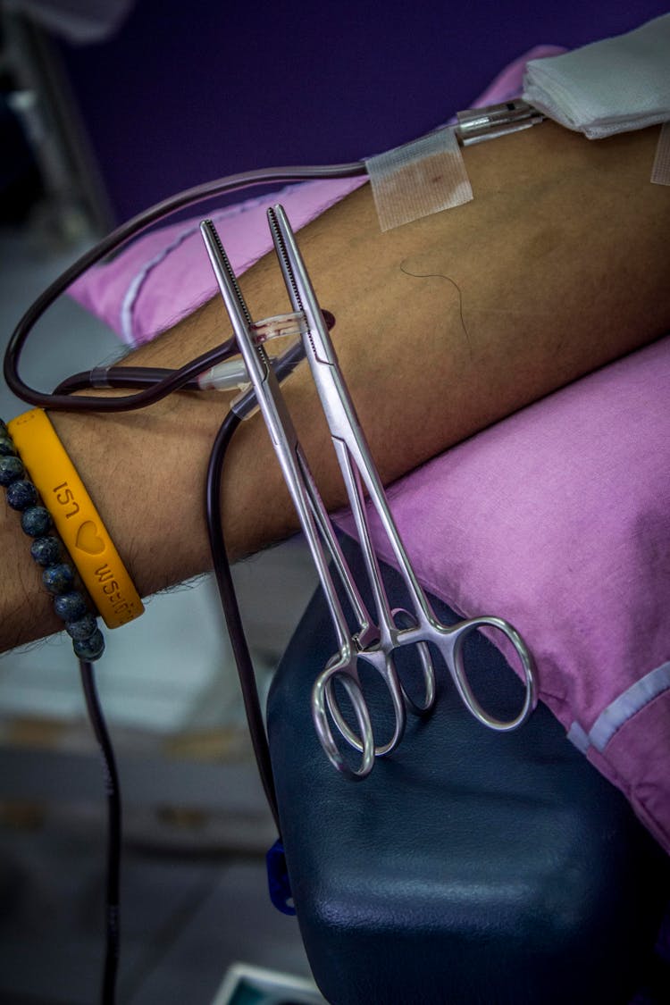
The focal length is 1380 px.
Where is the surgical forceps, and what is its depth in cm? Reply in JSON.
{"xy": [325, 540], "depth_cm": 36.8}
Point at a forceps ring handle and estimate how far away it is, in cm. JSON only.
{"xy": [465, 684], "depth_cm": 35.1}
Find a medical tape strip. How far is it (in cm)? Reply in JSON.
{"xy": [419, 179], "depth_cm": 43.0}
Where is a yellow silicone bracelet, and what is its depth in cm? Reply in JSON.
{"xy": [75, 519], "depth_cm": 38.3}
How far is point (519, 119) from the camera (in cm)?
43.3
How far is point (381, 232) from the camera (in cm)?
42.6
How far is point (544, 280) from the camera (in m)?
0.414
